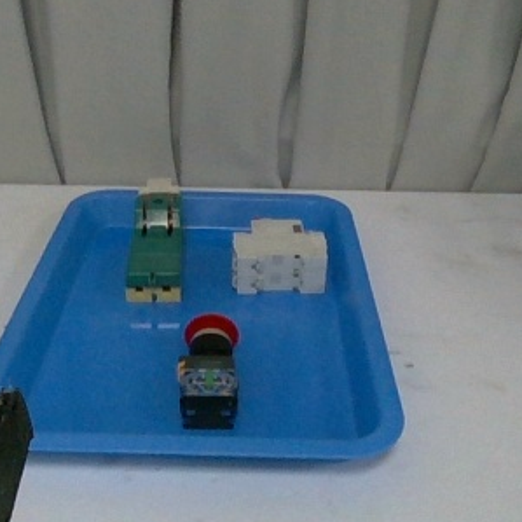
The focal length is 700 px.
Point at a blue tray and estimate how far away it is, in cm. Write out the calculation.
Pixel: (89, 357)
Edges: (11, 318), (380, 328)
Size in the image = √((380 − 11)² + (328 − 318)²) = 369 px
Actual size ≈ 26.4 cm
Distance from the camera = focal length × actual size / size in the image = 700 × 26.4 / 369 = 50.1 cm
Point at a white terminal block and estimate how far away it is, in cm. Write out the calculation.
Pixel: (280, 255)
Edges: (233, 256), (327, 256)
Size in the image = 327 − 233 = 94 px
Actual size ≈ 7.7 cm
Distance from the camera = focal length × actual size / size in the image = 700 × 7.7 / 94 = 57.3 cm
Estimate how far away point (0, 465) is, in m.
0.090
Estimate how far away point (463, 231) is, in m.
0.692
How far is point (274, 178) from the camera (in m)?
0.747
